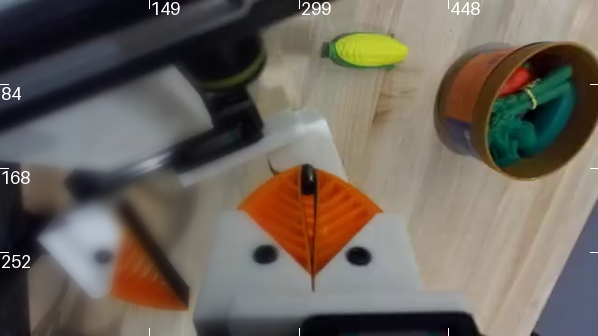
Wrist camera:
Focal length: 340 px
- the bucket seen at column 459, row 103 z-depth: 365 millimetres
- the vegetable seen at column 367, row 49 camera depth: 342 millimetres
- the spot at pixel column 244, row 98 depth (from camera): 184 millimetres
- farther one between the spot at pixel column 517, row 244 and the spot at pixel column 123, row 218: the spot at pixel column 517, row 244
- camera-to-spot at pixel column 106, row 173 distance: 169 millimetres
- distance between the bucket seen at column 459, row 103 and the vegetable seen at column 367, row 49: 116 millimetres
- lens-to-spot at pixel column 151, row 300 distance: 228 millimetres
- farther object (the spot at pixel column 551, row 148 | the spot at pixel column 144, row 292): the spot at pixel column 551, row 148
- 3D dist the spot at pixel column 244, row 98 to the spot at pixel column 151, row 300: 151 millimetres
